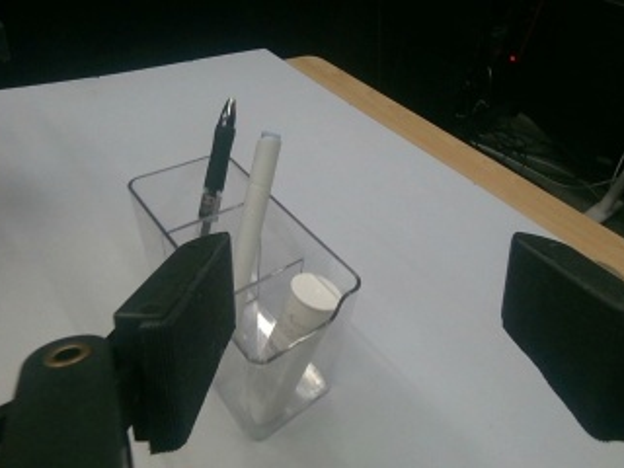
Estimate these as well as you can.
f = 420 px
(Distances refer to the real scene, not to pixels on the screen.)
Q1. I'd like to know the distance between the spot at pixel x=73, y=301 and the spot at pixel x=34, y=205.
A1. 0.114 metres

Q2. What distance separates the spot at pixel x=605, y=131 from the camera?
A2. 1.567 metres

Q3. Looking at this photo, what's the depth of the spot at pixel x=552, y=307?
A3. 0.079 metres

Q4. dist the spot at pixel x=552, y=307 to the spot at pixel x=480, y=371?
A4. 0.233 metres

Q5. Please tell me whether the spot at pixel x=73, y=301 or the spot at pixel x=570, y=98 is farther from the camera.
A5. the spot at pixel x=570, y=98

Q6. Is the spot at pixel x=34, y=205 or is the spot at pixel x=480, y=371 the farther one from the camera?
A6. the spot at pixel x=34, y=205

